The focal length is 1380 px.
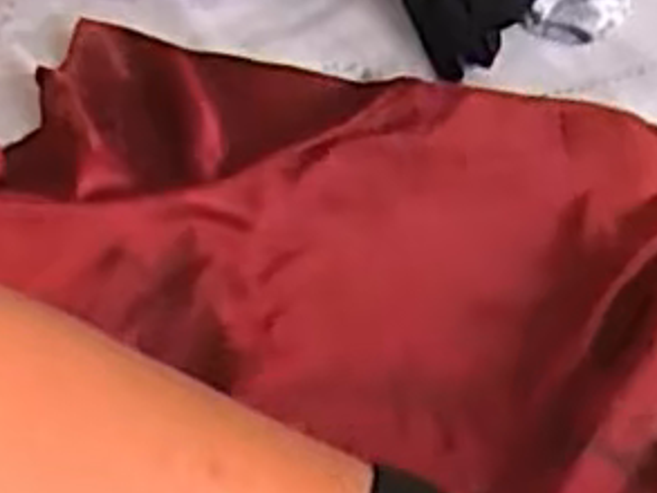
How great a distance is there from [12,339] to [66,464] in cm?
3.0

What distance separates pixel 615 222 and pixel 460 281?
0.250 feet

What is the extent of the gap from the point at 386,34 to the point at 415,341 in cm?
21.3

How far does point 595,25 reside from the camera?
2.492 feet

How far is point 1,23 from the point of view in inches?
31.12

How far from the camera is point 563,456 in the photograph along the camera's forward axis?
21.36 inches

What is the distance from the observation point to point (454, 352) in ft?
2.02

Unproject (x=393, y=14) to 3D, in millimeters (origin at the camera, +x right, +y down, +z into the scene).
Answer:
(36, -130, 767)

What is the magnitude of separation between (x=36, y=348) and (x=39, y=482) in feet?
0.10

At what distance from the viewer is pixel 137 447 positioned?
312 millimetres

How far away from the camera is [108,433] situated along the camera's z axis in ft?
1.02

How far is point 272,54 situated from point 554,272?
0.723 ft

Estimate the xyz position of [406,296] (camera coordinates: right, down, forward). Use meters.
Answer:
(0.036, 0.023, 0.637)

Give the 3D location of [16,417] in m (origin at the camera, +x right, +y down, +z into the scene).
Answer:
(-0.069, 0.038, 0.307)

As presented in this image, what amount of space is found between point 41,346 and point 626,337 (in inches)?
12.65

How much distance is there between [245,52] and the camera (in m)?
0.76

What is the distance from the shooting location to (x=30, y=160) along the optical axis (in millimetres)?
690

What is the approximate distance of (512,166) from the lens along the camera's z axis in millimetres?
658
